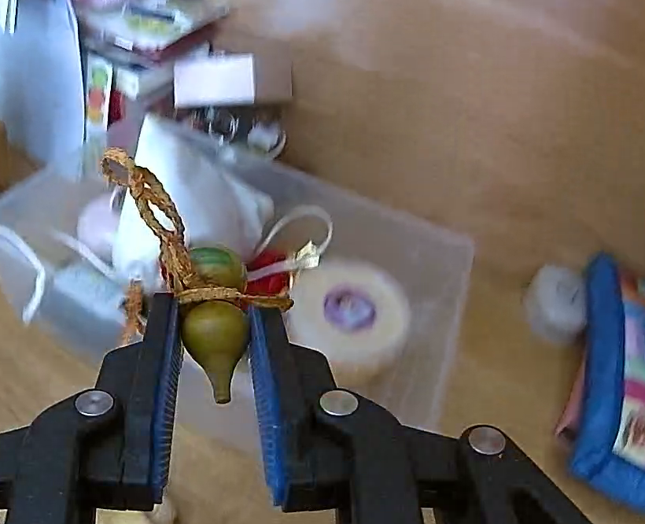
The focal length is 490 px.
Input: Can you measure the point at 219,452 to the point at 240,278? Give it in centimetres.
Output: 15.6 cm.
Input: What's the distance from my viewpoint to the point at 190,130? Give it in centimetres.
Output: 32.7 cm.
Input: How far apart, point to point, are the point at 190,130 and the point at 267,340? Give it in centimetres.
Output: 26.2 cm.
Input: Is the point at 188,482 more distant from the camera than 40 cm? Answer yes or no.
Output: No.
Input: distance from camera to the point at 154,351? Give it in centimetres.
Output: 9.6 cm.
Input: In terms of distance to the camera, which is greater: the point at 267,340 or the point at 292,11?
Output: The point at 292,11.
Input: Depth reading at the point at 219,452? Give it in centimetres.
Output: 24.7 cm.
